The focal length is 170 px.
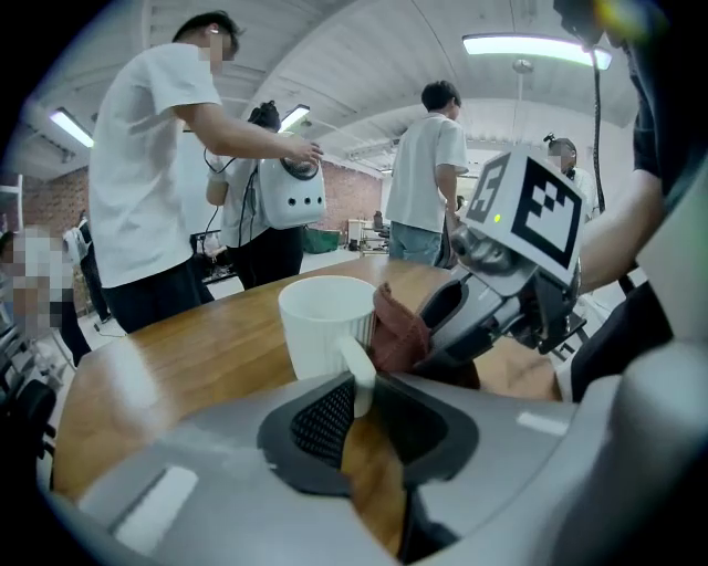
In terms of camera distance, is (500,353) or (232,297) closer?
(500,353)

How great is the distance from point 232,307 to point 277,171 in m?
0.543

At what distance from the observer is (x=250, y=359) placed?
0.179 metres

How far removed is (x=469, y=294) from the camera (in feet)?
0.377

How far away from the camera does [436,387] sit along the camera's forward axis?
74 mm

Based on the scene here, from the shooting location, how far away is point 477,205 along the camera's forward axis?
0.107 meters

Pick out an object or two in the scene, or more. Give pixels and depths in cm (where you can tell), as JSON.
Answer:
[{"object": "white backpack-like case", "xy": [291, 195], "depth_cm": 58.0}, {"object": "cloth", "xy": [395, 327]}, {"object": "mug", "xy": [322, 323], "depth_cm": 11.4}]

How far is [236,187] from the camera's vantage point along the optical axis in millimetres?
556

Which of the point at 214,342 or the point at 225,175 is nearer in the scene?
the point at 214,342

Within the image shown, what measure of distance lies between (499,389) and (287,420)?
0.718 feet

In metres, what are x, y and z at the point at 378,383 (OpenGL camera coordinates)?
(0.013, -0.061, -0.095)

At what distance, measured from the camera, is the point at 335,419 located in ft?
0.259

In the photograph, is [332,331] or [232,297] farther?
[232,297]

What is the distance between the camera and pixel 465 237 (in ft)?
0.401

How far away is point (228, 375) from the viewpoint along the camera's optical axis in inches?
5.95

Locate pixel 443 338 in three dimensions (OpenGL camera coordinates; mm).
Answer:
(63, -39, -114)

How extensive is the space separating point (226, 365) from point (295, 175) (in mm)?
671

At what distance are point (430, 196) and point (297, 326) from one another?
0.780 m
